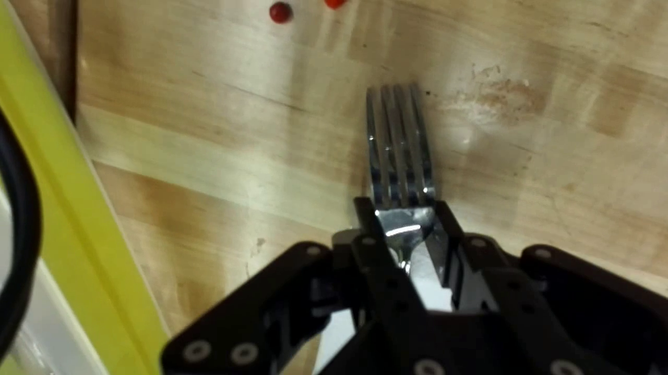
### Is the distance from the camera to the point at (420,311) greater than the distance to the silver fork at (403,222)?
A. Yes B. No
B

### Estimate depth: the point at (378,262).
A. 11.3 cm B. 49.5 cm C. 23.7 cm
A

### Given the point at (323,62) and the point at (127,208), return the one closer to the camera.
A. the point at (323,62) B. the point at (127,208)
A

